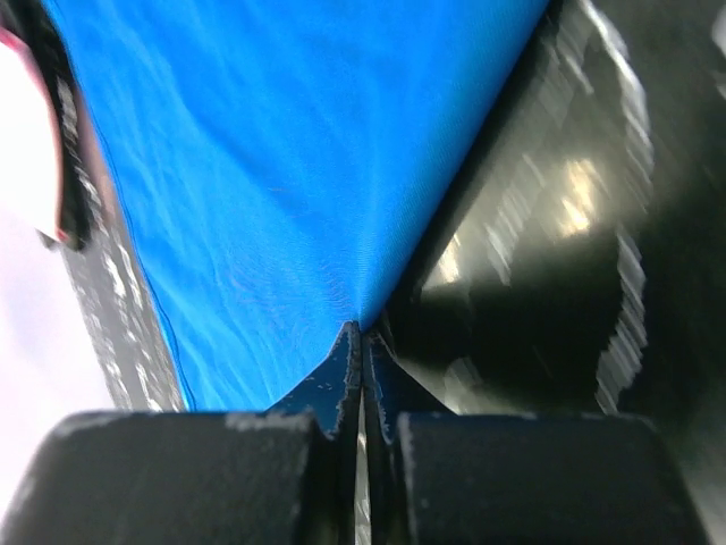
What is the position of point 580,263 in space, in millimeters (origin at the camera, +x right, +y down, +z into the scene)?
(44, -3, 92)

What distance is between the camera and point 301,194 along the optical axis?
15.2 centimetres

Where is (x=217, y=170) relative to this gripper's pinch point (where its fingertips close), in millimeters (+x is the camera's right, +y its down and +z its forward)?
(-63, -65, 42)

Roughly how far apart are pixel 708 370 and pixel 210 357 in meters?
0.247

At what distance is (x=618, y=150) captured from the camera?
0.266 ft

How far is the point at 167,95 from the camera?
20.7 centimetres

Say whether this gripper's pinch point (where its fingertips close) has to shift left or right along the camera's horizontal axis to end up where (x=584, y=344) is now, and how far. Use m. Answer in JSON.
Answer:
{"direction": "right", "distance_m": 0.049}

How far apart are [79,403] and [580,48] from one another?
0.800 meters

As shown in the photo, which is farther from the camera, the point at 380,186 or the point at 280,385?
the point at 280,385

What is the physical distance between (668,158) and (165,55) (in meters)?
0.202

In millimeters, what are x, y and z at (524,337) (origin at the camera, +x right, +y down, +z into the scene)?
(38, 15, 108)

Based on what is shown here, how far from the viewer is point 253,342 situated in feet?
0.716

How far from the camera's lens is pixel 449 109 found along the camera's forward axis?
10.0cm

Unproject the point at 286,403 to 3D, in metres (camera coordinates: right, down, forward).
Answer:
(-0.015, 0.024, 0.084)

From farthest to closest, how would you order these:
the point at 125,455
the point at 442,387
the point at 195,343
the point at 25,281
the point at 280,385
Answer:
1. the point at 25,281
2. the point at 195,343
3. the point at 280,385
4. the point at 442,387
5. the point at 125,455

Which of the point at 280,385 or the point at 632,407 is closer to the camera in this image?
the point at 632,407

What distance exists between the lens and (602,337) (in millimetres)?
94

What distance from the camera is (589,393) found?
10.0 centimetres

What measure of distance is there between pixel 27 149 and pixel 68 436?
450 mm

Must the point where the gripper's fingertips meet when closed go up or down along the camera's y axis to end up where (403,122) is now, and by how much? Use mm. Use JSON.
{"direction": "up", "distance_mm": 58}

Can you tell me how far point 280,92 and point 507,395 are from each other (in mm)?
116

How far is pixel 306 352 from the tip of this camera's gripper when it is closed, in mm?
41

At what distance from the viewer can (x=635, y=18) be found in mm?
73

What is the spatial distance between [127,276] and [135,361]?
0.125 m

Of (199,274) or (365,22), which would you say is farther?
(199,274)

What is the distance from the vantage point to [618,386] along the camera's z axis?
94mm

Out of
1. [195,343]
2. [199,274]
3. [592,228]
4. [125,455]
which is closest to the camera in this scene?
[125,455]
